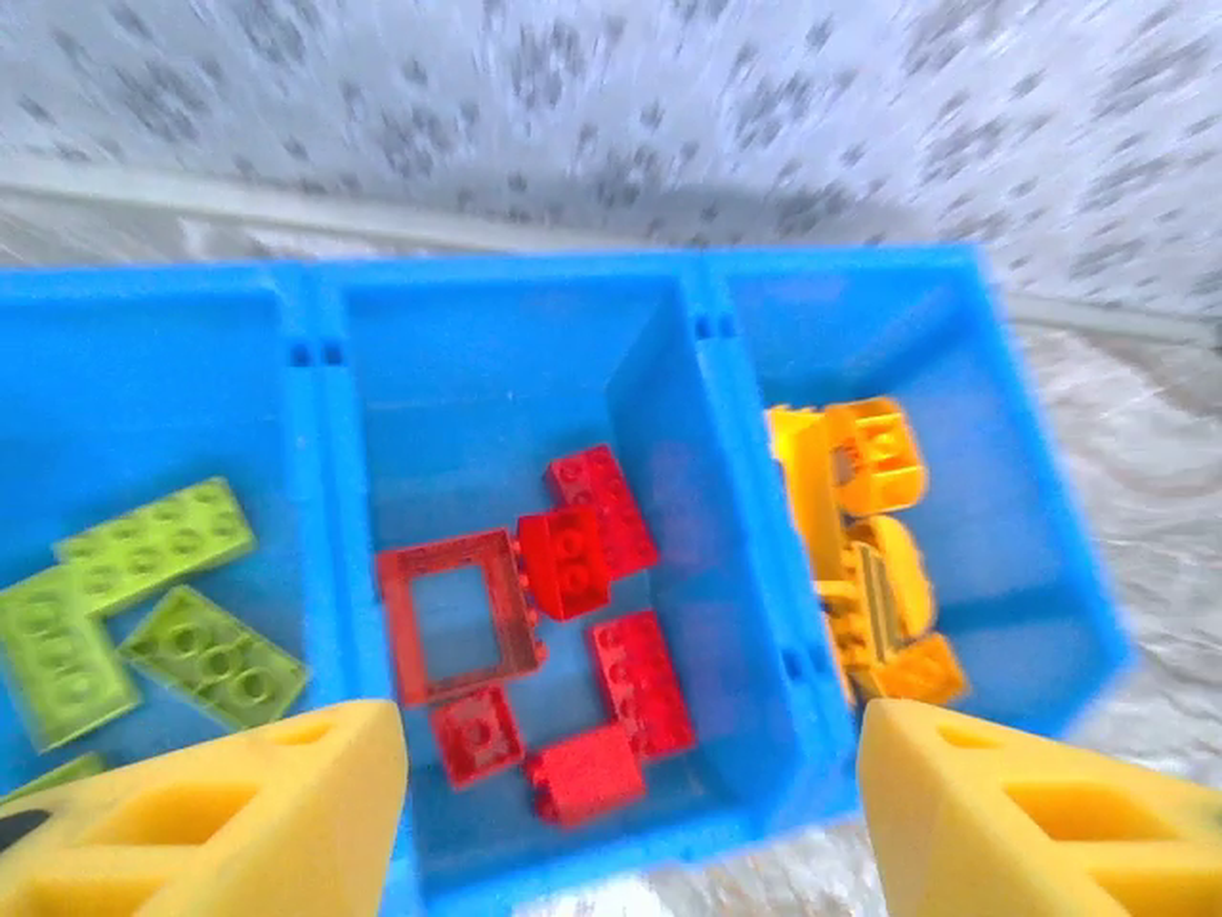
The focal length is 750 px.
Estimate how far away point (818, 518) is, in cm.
38.8
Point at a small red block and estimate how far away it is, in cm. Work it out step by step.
Location: (583, 778)
Edges: (537, 795), (634, 757)
Size in the image = √((634 − 537)² + (795 − 757)²) = 104 px
Real size ≈ 4.4 cm
Distance = focal length × real size / size in the image = 750 × 4.4 / 104 = 31.7 cm
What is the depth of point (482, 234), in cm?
43.3
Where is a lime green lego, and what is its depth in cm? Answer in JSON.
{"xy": [193, 530], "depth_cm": 30.7}
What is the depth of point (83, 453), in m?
0.321
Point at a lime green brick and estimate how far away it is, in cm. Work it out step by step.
Location: (69, 679)
Edges: (19, 584), (91, 729)
Size in the image = √((91 − 19)² + (729 − 584)²) = 162 px
Real size ≈ 6.4 cm
Distance = focal length × real size / size in the image = 750 × 6.4 / 162 = 29.6 cm
